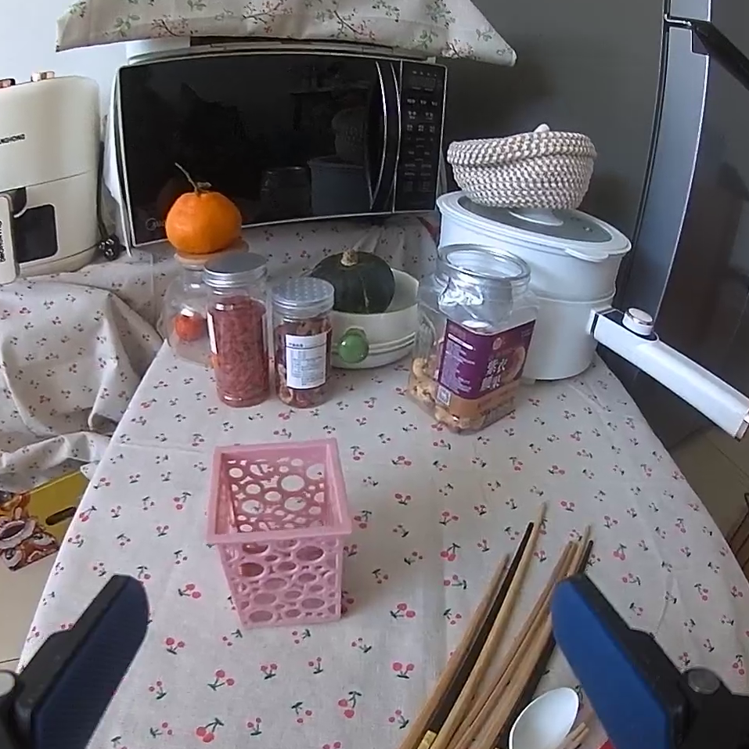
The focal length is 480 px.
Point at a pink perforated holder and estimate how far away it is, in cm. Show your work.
Position in the image: (288, 562)
Endpoints: (207, 538), (351, 528)
Span in pixels = √((351 - 207)² + (538 - 528)²) = 144 px
True span ≈ 7.4 cm
Distance = focal length · true span / span in pixels = 480 · 7.4 / 144 = 24.7 cm
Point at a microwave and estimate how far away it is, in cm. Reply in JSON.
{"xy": [305, 131], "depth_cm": 52.6}
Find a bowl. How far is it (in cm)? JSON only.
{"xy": [366, 340], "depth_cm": 46.1}
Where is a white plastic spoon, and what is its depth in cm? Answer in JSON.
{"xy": [545, 721], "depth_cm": 23.9}
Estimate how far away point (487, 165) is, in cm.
45.0
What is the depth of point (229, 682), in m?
0.269
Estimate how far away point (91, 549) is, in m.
0.339
